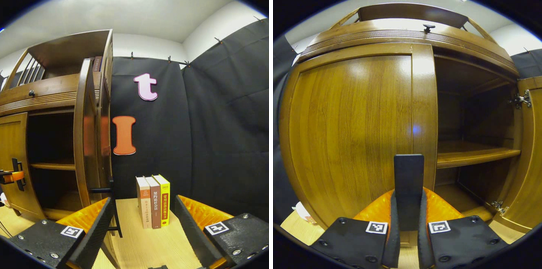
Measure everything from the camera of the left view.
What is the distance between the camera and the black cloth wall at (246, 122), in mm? 585 mm
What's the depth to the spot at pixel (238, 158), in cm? 63.2 cm
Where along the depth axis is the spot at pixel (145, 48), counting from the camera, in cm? 187.2 cm
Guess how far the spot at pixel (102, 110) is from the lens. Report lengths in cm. 49.6 cm
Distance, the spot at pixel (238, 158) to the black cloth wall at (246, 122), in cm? 26.7 cm
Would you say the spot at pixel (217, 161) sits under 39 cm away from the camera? no
